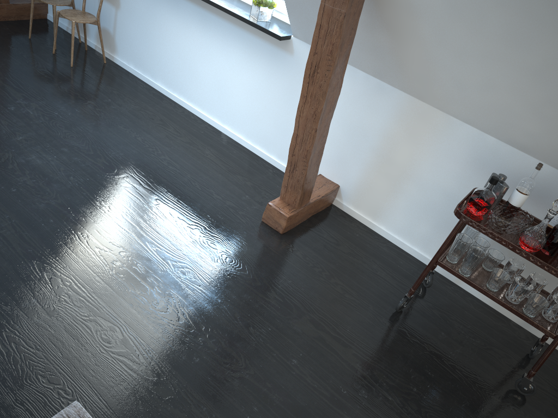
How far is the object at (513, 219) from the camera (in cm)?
236.6
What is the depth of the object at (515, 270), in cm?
255.9
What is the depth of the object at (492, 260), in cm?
260.6
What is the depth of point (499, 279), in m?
2.426
